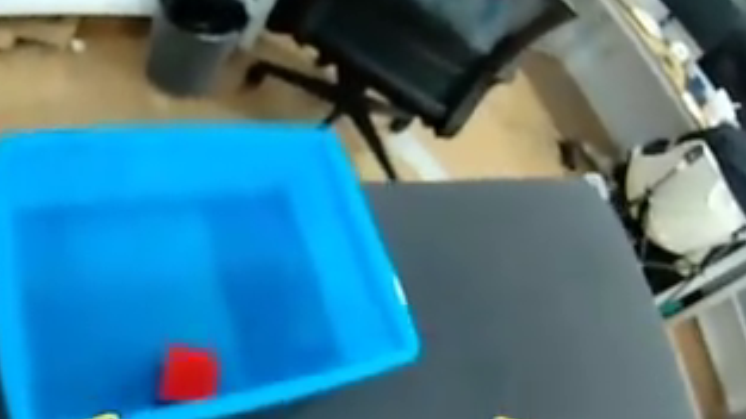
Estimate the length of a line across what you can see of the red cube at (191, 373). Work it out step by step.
Actual size ≈ 3.4 cm
Opposite edges: (160, 373), (220, 373)
Apparent size = 220 − 160 = 60 px
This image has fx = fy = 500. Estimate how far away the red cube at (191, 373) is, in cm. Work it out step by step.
Distance from the camera = focal length × actual size / apparent size = 500 × 3.4 / 60 = 28.3 cm
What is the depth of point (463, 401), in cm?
38.0
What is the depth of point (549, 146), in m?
2.207
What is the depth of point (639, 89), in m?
2.416
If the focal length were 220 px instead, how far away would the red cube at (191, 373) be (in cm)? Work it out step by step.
Distance from the camera = focal length × actual size / apparent size = 220 × 3.4 / 60 = 12.5 cm
